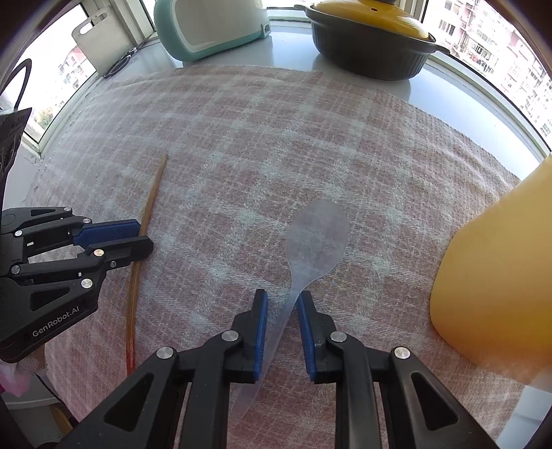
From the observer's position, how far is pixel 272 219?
0.142 meters

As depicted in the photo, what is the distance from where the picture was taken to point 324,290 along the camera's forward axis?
0.127m

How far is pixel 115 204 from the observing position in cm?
16.1

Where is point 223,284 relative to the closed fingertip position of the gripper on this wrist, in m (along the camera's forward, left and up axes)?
(0.004, 0.037, 0.008)

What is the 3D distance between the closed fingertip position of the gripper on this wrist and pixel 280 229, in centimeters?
4.5

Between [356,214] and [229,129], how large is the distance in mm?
130

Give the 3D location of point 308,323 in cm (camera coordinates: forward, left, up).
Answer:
(9.0, -1.3, -3.7)

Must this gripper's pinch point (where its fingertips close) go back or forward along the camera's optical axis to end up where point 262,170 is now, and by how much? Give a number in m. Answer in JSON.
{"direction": "forward", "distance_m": 0.023}

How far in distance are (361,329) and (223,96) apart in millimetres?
243

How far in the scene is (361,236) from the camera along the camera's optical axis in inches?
5.26

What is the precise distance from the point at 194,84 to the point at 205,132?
0.104 meters

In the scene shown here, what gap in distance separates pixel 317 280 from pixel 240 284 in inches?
1.93

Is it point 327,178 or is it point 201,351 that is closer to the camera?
point 201,351

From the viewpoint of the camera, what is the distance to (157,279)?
138mm

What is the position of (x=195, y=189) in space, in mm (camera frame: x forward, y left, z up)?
(154, 65, 40)

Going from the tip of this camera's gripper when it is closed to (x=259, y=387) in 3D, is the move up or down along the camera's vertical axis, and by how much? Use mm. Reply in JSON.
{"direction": "down", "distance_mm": 59}

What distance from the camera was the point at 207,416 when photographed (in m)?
0.040

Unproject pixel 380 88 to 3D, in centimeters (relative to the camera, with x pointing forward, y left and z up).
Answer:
(17.4, -11.5, 17.2)

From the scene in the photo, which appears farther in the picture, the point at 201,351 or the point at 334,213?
the point at 334,213

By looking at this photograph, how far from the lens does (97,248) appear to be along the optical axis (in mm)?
100

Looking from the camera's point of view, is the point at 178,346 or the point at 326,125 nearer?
the point at 178,346

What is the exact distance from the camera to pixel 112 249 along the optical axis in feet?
0.361

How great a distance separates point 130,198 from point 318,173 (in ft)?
0.548

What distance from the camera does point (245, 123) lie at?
0.549 ft

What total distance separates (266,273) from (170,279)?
71 mm
